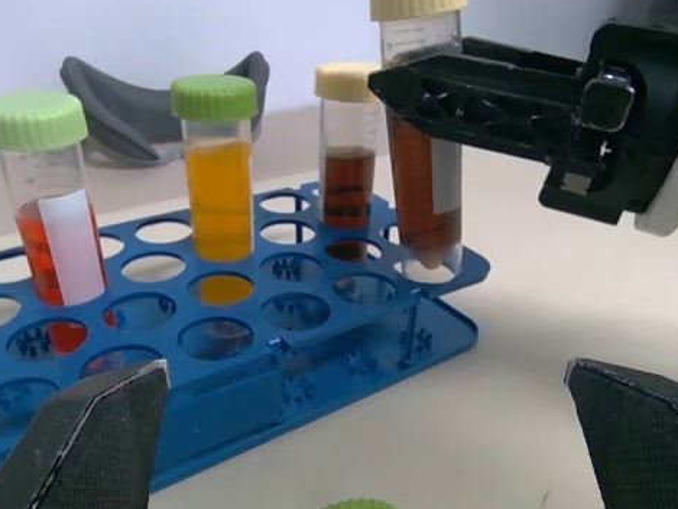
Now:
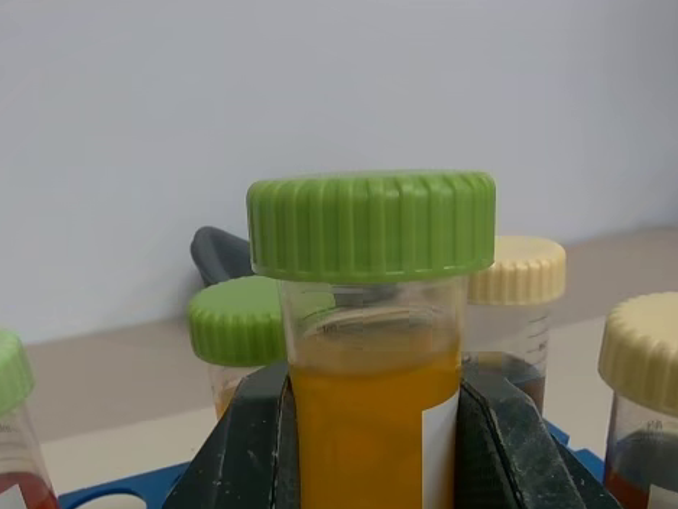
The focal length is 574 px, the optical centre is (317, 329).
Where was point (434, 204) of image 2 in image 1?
out of view
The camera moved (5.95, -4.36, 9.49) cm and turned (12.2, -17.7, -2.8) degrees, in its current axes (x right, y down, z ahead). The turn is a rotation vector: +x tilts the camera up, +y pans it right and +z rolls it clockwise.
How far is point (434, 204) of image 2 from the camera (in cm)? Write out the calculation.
In image 1: out of view, so can't triangulate
Depth by eye ≈ 6.8 cm
